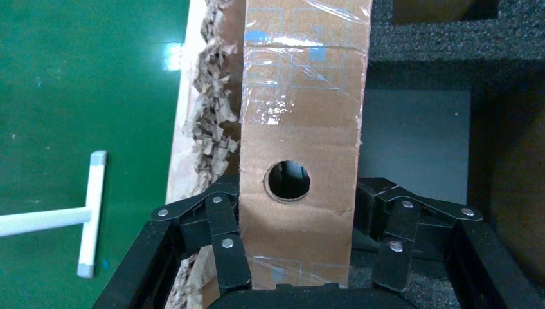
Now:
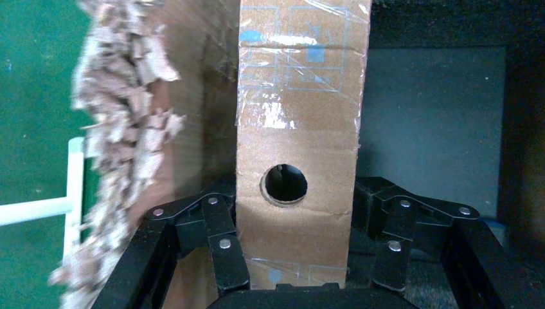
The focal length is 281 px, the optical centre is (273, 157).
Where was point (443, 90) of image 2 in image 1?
[420, 122]
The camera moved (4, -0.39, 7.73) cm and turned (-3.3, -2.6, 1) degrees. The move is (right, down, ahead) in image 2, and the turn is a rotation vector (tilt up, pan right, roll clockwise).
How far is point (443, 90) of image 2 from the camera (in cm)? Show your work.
Match in image 1: (420, 122)
Lens distortion: small
Corrected for the turn = (420, 122) rotated by (3.3, 2.6, -1) degrees = (437, 102)
Parallax in y = 102 - 90 = 12 px
Pixels from centre = 102 - 157 = -55 px
Depth = (focal length · move down - pixels from centre · move ahead) / parallax = (281 · (-0.39) - (-55) · 7.73) / 12 = (-109.59 - (-425.15)) / 12 = 315.56 / 12 = 26.3 cm
